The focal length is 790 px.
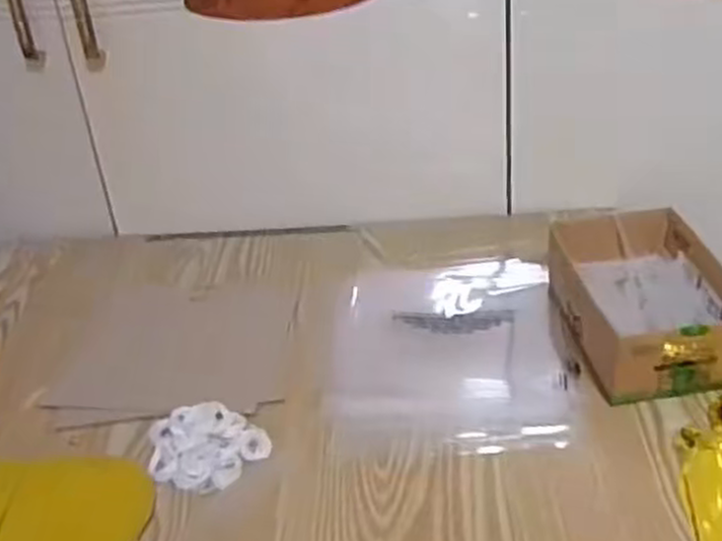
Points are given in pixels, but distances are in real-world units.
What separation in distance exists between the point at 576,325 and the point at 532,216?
0.235 meters

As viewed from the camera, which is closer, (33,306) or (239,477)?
(239,477)

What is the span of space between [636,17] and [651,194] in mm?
225

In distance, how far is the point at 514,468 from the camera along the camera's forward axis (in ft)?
1.995

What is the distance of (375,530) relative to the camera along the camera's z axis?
576mm

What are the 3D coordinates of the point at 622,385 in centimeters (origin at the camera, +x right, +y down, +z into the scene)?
(20.5, 8.7, 62.2)

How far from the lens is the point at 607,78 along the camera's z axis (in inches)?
34.63

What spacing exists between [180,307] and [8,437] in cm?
20.2

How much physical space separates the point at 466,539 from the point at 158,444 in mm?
246

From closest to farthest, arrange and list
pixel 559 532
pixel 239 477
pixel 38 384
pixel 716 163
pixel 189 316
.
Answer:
pixel 559 532 < pixel 239 477 < pixel 38 384 < pixel 189 316 < pixel 716 163

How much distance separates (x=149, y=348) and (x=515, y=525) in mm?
385

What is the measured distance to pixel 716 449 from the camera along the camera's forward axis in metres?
0.591

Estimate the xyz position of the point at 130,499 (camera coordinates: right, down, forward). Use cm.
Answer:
(-18.0, 17.6, 66.3)

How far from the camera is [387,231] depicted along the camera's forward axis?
0.909 metres

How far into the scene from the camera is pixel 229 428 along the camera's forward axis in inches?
25.55

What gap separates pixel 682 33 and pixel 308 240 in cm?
48.6

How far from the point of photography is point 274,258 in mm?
871

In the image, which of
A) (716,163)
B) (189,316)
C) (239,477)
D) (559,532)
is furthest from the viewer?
(716,163)

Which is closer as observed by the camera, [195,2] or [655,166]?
[195,2]

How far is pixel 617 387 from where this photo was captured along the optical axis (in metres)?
0.622

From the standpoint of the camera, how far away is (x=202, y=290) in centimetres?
84.2

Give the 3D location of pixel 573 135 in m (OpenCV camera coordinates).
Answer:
(0.251, -0.160, 0.901)

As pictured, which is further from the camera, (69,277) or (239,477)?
(69,277)
